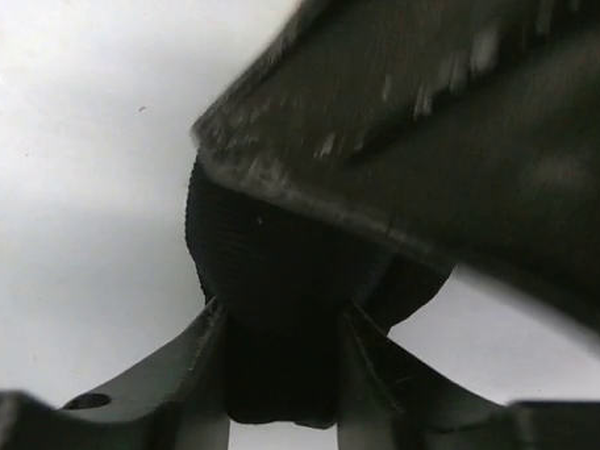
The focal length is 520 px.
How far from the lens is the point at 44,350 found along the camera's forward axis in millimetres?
153

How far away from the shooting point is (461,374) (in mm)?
197

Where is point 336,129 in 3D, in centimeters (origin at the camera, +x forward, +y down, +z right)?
(9.4, -1.7, 0.6)

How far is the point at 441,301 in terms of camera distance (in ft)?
0.61

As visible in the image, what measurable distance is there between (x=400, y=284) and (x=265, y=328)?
0.05 meters

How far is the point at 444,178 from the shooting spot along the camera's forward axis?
85 millimetres

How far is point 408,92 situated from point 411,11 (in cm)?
1.3

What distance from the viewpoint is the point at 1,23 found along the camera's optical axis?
0.13m

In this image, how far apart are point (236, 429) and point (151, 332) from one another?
0.162 ft

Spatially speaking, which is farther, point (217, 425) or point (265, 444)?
point (265, 444)

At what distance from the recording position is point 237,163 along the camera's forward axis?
0.11m

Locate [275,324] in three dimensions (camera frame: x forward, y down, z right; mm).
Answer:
(140, 27, -7)

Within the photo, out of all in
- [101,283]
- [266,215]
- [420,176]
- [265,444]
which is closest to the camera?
[420,176]

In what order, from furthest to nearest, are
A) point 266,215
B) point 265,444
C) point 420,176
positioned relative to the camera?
point 265,444 > point 266,215 > point 420,176

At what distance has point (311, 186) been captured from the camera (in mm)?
98

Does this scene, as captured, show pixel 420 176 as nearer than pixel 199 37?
Yes

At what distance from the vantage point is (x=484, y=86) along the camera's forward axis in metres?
0.08

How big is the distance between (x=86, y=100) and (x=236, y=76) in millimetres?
41

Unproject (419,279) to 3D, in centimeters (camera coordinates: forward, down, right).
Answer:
(16.5, 1.8, 3.8)

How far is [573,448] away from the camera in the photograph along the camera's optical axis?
0.03 metres

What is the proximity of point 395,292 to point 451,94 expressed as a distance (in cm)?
9.0

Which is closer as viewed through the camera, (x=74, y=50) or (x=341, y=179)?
(x=341, y=179)

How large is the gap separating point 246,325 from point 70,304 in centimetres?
5.6
